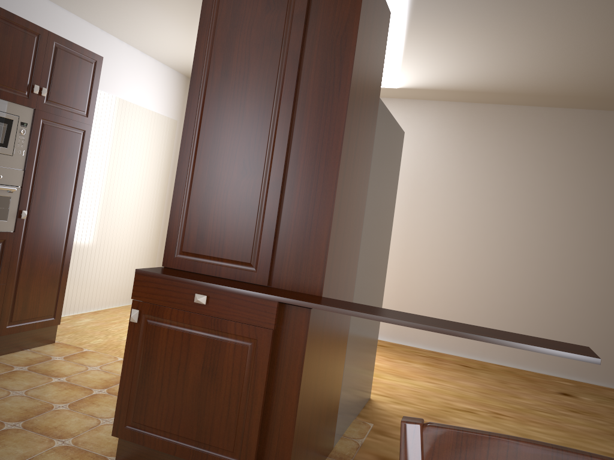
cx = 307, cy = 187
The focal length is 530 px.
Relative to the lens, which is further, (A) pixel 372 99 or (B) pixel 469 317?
(B) pixel 469 317

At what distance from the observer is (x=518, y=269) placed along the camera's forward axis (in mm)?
4963

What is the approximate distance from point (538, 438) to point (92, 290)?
3.72 meters

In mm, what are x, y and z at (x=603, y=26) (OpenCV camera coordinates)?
(1733, -946, 3098)

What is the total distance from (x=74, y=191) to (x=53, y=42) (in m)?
0.99

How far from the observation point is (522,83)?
14.4 feet

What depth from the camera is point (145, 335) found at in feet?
6.92

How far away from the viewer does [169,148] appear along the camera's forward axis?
5.67m

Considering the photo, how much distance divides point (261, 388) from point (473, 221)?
368 cm

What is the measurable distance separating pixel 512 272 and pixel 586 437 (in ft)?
6.16

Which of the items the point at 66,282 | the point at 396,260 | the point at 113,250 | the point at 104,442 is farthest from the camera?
the point at 396,260

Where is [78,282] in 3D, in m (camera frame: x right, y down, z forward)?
(-1.98, 0.82, 4.59)

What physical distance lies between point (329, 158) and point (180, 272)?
2.56 ft

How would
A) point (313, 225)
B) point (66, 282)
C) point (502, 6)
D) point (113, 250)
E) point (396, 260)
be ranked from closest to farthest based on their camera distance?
point (313, 225) → point (502, 6) → point (66, 282) → point (113, 250) → point (396, 260)

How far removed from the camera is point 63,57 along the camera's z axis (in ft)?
11.2

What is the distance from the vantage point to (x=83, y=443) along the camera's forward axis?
229 cm

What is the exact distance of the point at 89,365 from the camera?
331 cm

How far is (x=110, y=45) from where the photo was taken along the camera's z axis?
15.2 feet

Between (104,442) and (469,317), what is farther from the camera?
(469,317)

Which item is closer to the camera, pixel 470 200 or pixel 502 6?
pixel 502 6

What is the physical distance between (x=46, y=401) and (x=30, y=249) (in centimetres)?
105

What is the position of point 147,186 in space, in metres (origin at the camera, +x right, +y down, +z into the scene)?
(-1.62, -0.01, 5.36)

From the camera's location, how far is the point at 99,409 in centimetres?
266
